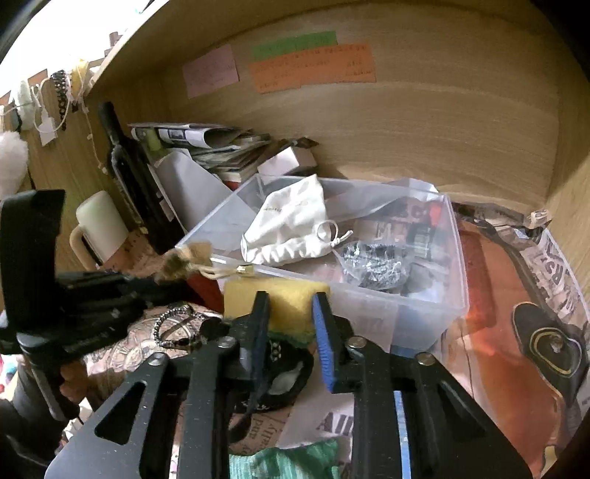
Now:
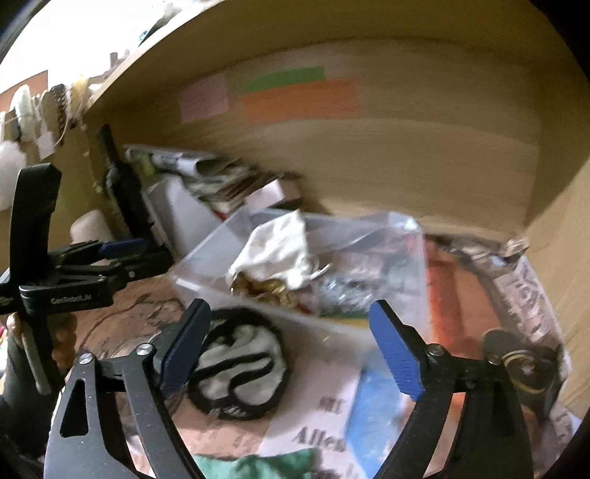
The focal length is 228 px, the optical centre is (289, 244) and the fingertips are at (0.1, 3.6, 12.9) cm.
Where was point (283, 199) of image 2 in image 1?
[298, 167]
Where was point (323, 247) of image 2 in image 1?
[342, 216]
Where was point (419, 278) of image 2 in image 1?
[446, 247]
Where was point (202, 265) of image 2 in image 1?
[215, 238]
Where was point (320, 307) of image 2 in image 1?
[345, 275]
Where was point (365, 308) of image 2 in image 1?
[393, 276]
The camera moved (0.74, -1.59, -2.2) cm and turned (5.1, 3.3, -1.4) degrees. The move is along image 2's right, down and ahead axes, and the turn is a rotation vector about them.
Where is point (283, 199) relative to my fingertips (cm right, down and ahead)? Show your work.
Match in image 1: (298, 167)
Lens distortion: too large to triangulate
Estimated depth ≈ 35.6 cm
Right of the camera = (x − centre x) × depth ÷ focal length = (283 − 289) × 35.6 ÷ 228 = -0.9 cm
Down from the camera = (y − centre y) × depth ÷ focal length = (199 − 244) × 35.6 ÷ 228 = -7.0 cm
Offset = (right, down, depth) − fingertips = (-0.9, -7.0, 35.6) − (0.1, 3.6, 12.9) = (-1.0, -10.6, 22.7) cm
Is that point where the fingertips would close? no
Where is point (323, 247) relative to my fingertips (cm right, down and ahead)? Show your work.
Match in image 1: (342, 216)
Lens distortion: too large to triangulate
Estimated depth ≈ 33.6 cm
Right of the camera = (x − centre x) × depth ÷ focal length = (323 − 289) × 33.6 ÷ 228 = 5.0 cm
Down from the camera = (y − centre y) × depth ÷ focal length = (247 − 244) × 33.6 ÷ 228 = 0.4 cm
Offset = (right, down, depth) − fingertips = (5.0, 0.4, 33.6) − (0.1, 3.6, 12.9) = (4.9, -3.2, 20.7) cm
Is that point where the fingertips would close? no
